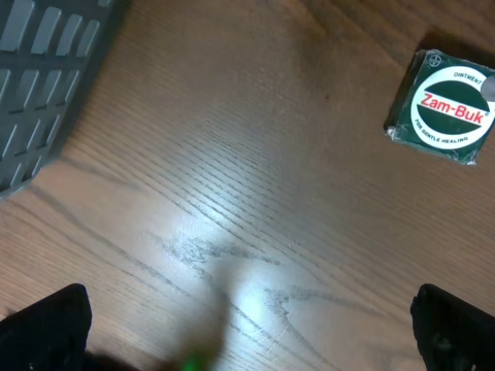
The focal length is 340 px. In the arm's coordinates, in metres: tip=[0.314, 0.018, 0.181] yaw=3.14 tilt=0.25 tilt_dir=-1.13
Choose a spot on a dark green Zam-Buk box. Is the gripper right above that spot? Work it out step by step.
Dark green Zam-Buk box: pixel (446, 114)
Where the gripper would land: (271, 173)
Offset right in the image: about 0.120 m
Offset up in the image: about 0.050 m
Image right, in the arm's axes = (cos(yaw), sin(yaw)) = (cos(3.14), sin(3.14)) = (-1.000, 0.002)
Image up, in the arm's axes = (-sin(yaw), cos(yaw)) = (-0.002, -1.000)
Move = offset right * image right + offset up * image up = 0.120 * (-1.000, 0.002) + 0.050 * (-0.002, -1.000) = (-0.120, -0.050) m
Target = tip + move = (0.314, 0.018) + (-0.120, -0.050) = (0.194, -0.032) m
Length of the move = sqrt((-0.120)^2 + (-0.050)^2) = 0.130 m
Lined up (within 0.02 m)? 0.130 >= 0.02, so no
